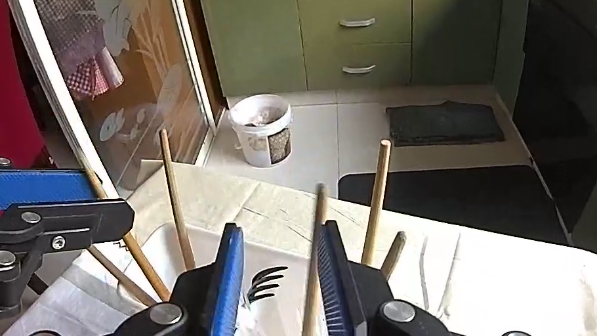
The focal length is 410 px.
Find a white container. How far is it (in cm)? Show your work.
Pixel: (265, 125)
Opposite edges: (255, 95), (274, 164)
Span in the image = √((274 − 255)² + (164 − 95)²) = 72 px
Real span ≈ 29.8 cm
Distance = focal length × real span ÷ span in the image = 410 × 29.8 ÷ 72 = 169.7 cm
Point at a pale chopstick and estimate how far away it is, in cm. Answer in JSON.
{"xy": [378, 205], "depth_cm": 17.9}
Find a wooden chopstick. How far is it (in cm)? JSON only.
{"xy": [181, 235], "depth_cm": 22.9}
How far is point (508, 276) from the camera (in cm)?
33.4
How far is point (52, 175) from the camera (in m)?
0.161
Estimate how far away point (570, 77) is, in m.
0.961
